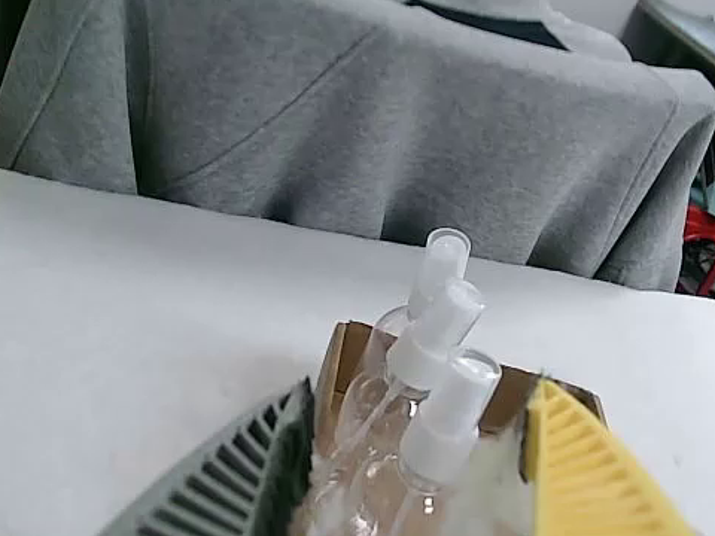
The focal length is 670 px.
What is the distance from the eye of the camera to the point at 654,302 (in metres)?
0.56

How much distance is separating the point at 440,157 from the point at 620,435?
0.22 meters

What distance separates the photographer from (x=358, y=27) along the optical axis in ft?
1.35

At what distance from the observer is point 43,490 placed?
300 millimetres

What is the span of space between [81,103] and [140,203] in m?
0.08

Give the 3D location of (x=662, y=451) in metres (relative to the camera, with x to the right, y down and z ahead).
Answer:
(0.189, 0.114, 0.416)

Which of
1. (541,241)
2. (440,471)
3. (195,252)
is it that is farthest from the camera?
(541,241)

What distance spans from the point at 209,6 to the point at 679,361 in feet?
1.35

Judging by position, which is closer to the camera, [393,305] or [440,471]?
[440,471]

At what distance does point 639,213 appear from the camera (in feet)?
1.81

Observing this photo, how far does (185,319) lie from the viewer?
1.321 ft

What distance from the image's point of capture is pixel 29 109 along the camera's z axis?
447 millimetres

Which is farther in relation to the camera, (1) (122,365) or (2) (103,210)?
(2) (103,210)

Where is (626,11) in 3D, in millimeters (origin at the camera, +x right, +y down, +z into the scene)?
(966, -924, 2395)

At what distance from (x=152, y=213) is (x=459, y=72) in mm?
231

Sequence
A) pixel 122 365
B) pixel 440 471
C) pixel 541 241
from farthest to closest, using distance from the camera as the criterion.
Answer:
pixel 541 241
pixel 122 365
pixel 440 471

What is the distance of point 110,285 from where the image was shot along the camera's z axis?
0.41 m

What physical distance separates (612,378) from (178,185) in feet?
1.11

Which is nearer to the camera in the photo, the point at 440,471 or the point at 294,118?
the point at 440,471

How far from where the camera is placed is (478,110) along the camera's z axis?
452mm

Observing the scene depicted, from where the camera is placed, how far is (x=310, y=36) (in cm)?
41.6

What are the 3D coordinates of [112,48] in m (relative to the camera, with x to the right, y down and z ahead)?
(-0.152, -0.137, 0.423)

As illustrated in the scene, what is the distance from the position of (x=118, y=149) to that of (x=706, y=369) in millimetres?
453
